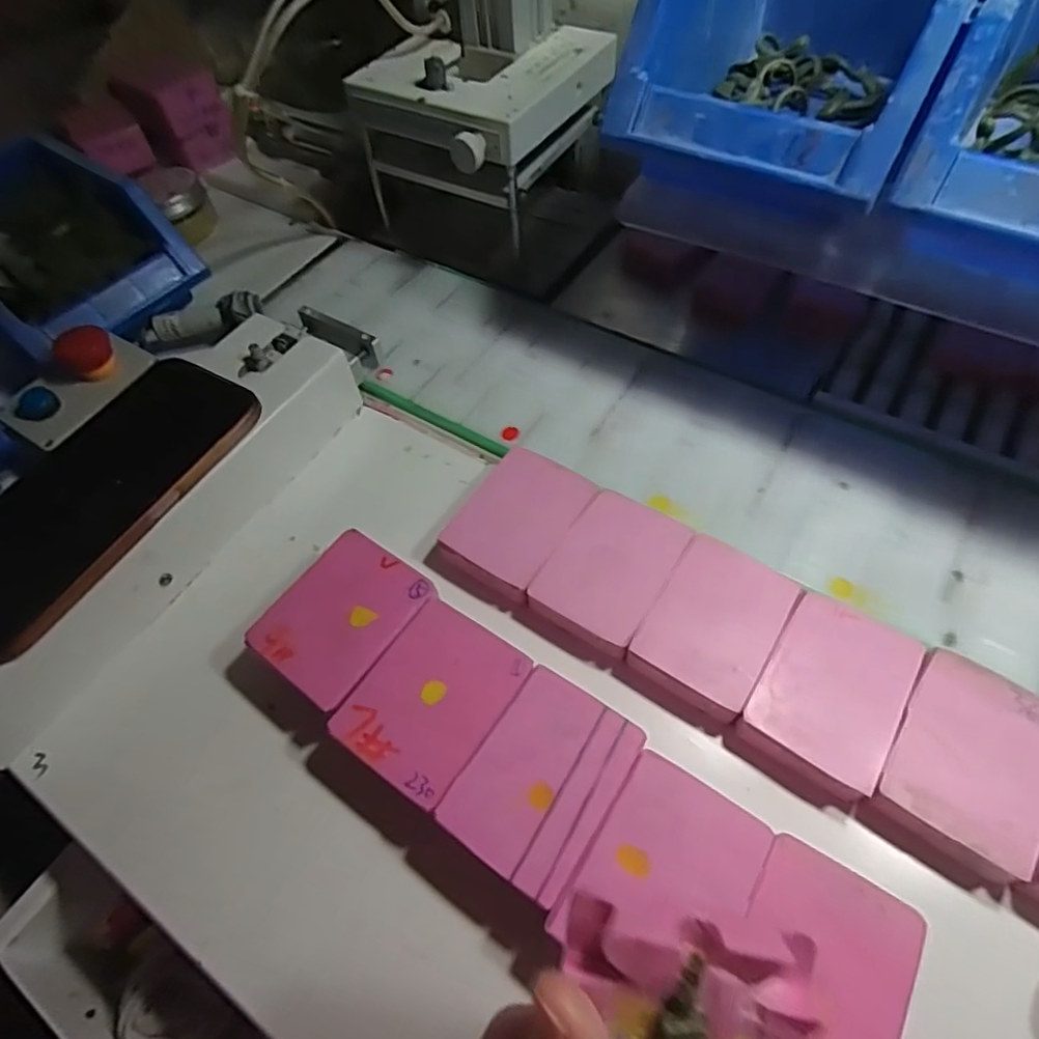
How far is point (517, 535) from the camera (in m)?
0.31
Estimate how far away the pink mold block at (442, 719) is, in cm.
26.8
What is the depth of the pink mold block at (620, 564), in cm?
30.0
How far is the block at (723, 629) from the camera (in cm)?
28.3
